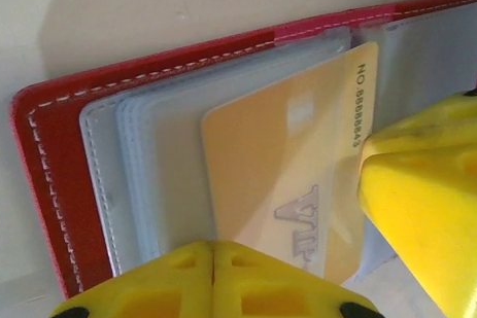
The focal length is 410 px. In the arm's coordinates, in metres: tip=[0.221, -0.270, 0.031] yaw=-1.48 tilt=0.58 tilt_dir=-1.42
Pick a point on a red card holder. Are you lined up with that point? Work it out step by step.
Red card holder: pixel (45, 111)
Going straight down, the gripper lands at: (200, 246)
Offset right in the image ≈ -0.027 m
Offset up in the image ≈ 0.041 m
Image right, in the arm's axes = (cos(yaw), sin(yaw)) = (cos(-1.48), sin(-1.48)) = (0.091, -0.996)
Image up, in the arm's axes = (-sin(yaw), cos(yaw)) = (0.996, 0.091)
Move = offset right × image right + offset up × image up = -0.027 × (0.091, -0.996) + 0.041 × (0.996, 0.091) = (0.038, 0.031) m
Target = tip + move = (0.221, -0.270) + (0.038, 0.031) = (0.259, -0.239) m
Length of the move = √(0.038² + 0.031²) = 0.049 m
Lined up (within 0.02 m)? 0.049 ≥ 0.02, so no
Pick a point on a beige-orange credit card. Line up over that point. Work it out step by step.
Beige-orange credit card: pixel (281, 145)
Going straight down, the gripper lands at: (200, 246)
Offset right in the image ≈ 0.024 m
Offset up in the image ≈ 0.020 m
Image right, in the arm's axes = (cos(yaw), sin(yaw)) = (cos(-1.48), sin(-1.48)) = (0.091, -0.996)
Image up, in the arm's axes = (-sin(yaw), cos(yaw)) = (0.996, 0.091)
Move = offset right × image right + offset up × image up = 0.024 × (0.091, -0.996) + 0.020 × (0.996, 0.091) = (0.022, -0.022) m
Target = tip + move = (0.221, -0.270) + (0.022, -0.022) = (0.243, -0.292) m
Length of the move = √(0.022² + (-0.022)²) = 0.031 m
Lined up to begin with (within 0.02 m)? 0.031 ≥ 0.02, so no
